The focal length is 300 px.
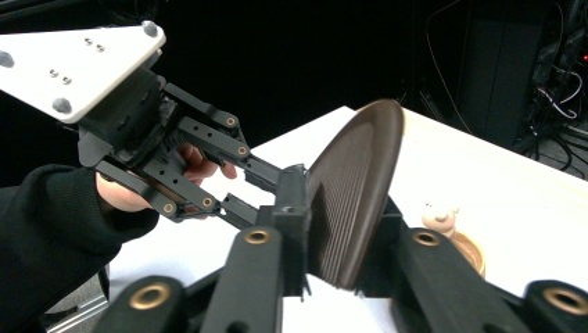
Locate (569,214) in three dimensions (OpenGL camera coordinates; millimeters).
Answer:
(330, -57, -358)

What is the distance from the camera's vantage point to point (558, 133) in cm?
141.7

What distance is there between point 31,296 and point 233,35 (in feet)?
2.746

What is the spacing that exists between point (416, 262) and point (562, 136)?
1.847m

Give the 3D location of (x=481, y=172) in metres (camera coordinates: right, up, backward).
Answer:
(0.260, -0.009, -0.413)

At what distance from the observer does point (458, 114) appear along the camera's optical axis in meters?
1.388

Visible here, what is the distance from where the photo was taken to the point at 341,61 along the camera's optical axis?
117.1 cm

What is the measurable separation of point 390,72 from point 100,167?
4.402ft

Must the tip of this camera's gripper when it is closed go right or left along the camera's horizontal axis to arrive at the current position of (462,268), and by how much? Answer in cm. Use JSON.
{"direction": "right", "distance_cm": 2.4}

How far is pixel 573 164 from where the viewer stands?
127.0 centimetres

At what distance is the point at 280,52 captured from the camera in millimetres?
1026

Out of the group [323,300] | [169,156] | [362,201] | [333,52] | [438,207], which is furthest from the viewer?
[333,52]

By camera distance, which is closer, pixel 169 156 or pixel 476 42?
pixel 169 156

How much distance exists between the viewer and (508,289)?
0.285m

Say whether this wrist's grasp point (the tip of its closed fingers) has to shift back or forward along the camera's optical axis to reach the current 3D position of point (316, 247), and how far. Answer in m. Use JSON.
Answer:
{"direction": "back", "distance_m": 0.030}

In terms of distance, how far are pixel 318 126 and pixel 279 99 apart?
0.519 m

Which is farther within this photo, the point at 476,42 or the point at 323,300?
the point at 476,42

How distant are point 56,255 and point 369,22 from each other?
4.012 feet

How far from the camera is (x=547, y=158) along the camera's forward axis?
4.370 ft

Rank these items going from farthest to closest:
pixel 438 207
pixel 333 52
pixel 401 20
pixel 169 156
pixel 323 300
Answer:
pixel 401 20
pixel 333 52
pixel 323 300
pixel 438 207
pixel 169 156

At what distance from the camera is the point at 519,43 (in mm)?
1084

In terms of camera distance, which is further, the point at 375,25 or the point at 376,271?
the point at 375,25

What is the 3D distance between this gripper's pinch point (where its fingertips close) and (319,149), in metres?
0.437

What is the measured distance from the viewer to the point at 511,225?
338 millimetres

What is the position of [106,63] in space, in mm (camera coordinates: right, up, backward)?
(-92, 51, -147)

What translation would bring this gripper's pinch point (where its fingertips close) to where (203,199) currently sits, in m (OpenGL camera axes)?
(-0.062, -0.013, -0.066)

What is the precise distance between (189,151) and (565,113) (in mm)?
1582
